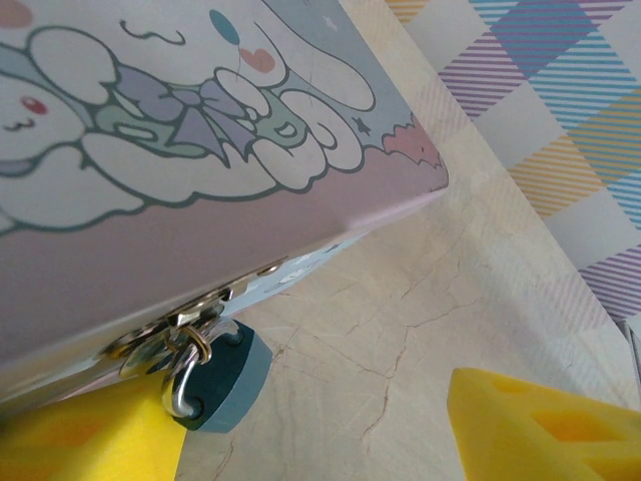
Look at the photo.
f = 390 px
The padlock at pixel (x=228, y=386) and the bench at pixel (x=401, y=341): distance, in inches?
About 4.8 in
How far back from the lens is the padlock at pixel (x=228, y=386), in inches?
About 3.3 in
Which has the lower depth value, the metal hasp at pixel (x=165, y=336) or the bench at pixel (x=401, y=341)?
The metal hasp
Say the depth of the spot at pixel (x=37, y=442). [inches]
About 2.5 in
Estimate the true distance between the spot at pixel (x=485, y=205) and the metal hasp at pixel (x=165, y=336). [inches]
About 14.5 in
